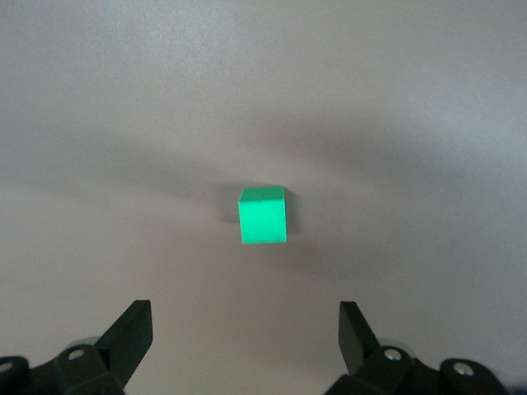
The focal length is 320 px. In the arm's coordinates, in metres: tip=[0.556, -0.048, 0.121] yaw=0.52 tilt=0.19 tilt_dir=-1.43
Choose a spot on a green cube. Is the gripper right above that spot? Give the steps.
Green cube: at (263, 215)
Spot straight below the gripper: (263, 236)
Gap right in the picture ≈ 0.004 m
Gap up in the picture ≈ 0.033 m
Picture right, in the arm's axes = (cos(yaw), sin(yaw)) = (cos(0.52), sin(0.52)) = (0.868, 0.497)
Picture up, in the arm's axes = (-sin(yaw), cos(yaw)) = (-0.497, 0.868)
Move = gap right × picture right + gap up × picture up = 0.004 × (0.868, 0.497) + 0.033 × (-0.497, 0.868) = (-0.013, 0.031) m
Target = tip + move = (0.556, -0.048) + (-0.013, 0.031) = (0.543, -0.017) m
Length of the move = √((-0.013)² + 0.031²) = 0.034 m
Lined up (within 0.02 m)? 0.034 ≥ 0.02, so no
